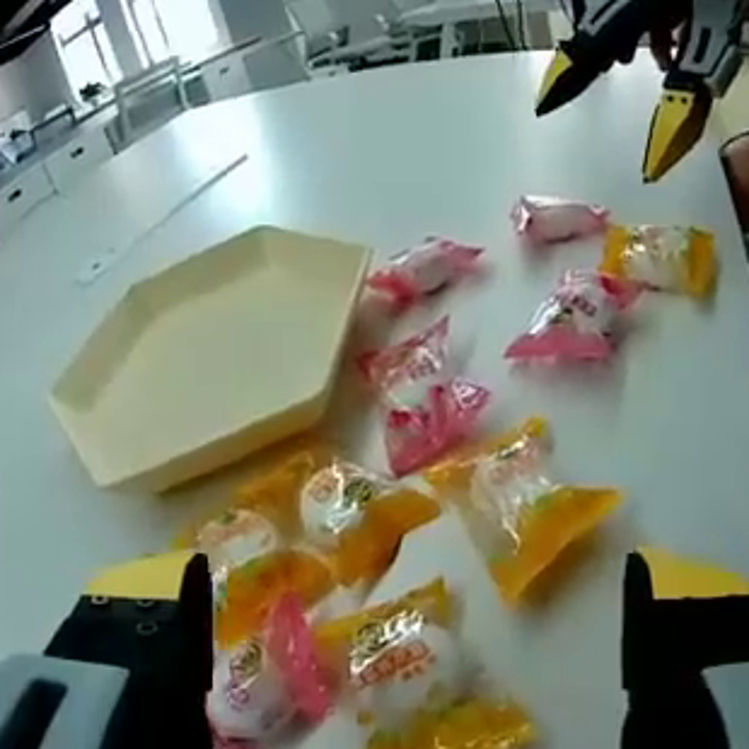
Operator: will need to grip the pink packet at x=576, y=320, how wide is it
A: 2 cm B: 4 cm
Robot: B
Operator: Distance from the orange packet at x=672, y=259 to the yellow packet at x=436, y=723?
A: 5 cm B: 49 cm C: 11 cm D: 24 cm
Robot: D
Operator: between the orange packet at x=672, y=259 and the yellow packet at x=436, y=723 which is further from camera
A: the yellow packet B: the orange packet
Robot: B
